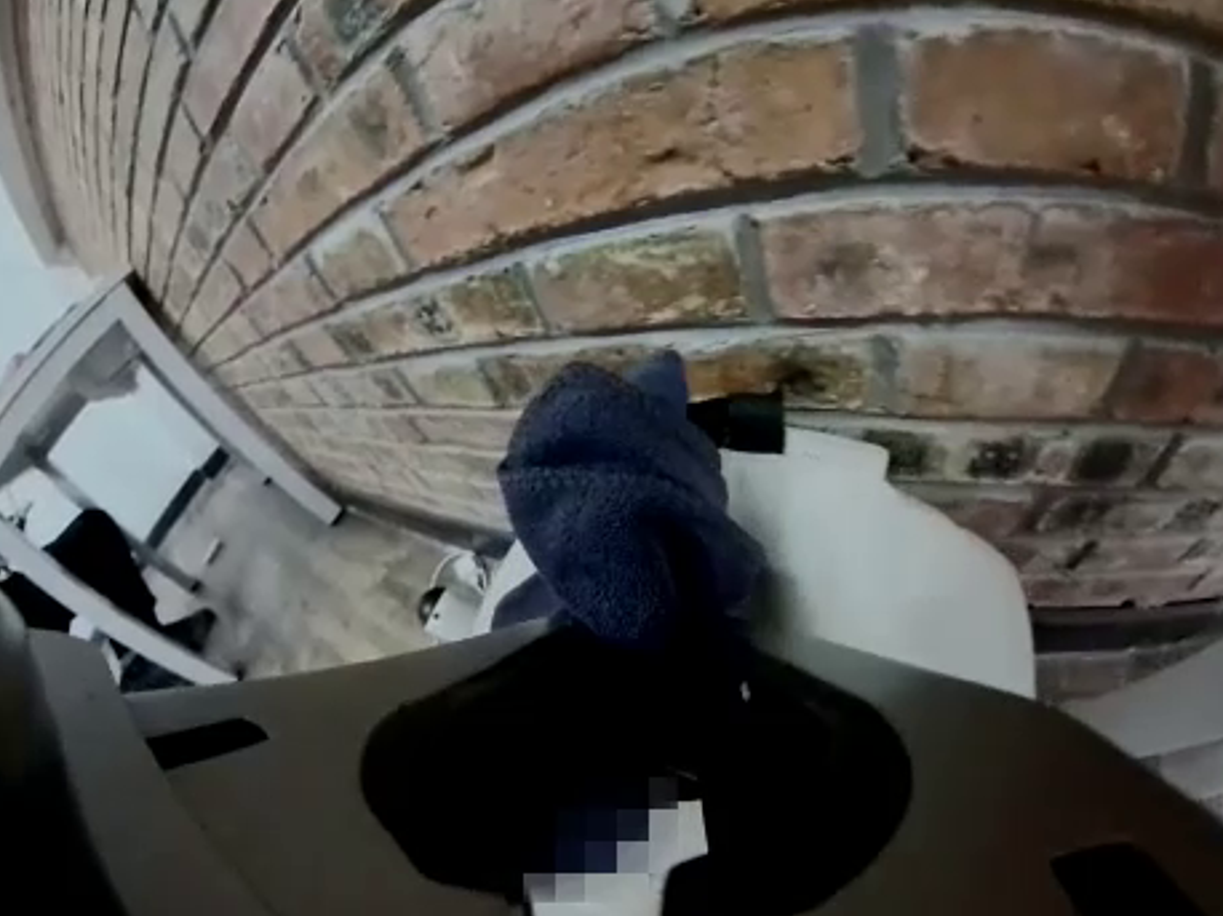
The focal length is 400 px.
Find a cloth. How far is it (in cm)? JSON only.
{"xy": [618, 490], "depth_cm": 9.8}
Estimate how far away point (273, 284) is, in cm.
29.1
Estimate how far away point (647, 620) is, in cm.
9.1
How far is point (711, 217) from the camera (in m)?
0.146
